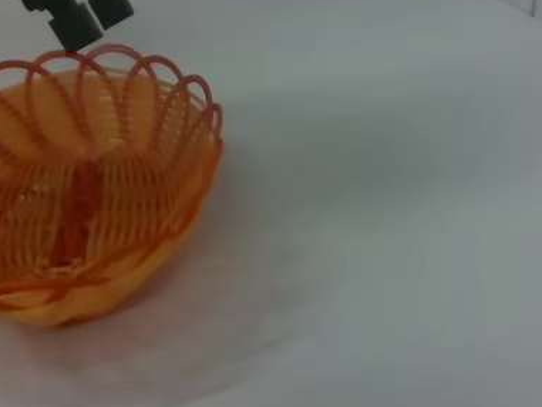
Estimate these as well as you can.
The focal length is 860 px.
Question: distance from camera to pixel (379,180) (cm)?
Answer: 43.2 centimeters

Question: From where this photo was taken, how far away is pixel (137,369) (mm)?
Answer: 329 millimeters

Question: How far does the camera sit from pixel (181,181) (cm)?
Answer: 40.1 centimeters

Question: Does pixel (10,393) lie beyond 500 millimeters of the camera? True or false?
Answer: false

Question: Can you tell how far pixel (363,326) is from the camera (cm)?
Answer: 34.5 centimeters

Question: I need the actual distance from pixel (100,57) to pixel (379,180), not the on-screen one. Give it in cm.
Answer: 21.5 centimeters

